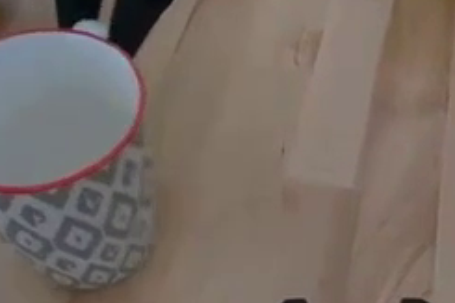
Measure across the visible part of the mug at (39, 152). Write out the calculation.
Physical size: about 11.4 cm
Edge pixels: (19, 35), (63, 285)
Apparent size = sqrt((63 - 19)^2 + (285 - 35)^2) = 254 px
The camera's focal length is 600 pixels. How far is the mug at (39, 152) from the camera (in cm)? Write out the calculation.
Distance = focal length * physical size / apparent size = 600 * 11.4 / 254 = 26.9 cm
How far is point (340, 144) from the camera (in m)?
0.371
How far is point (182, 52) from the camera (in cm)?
39.8
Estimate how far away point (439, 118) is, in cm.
39.0
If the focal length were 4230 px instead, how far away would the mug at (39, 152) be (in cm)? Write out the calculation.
Distance = focal length * physical size / apparent size = 4230 * 11.4 / 254 = 189.9 cm
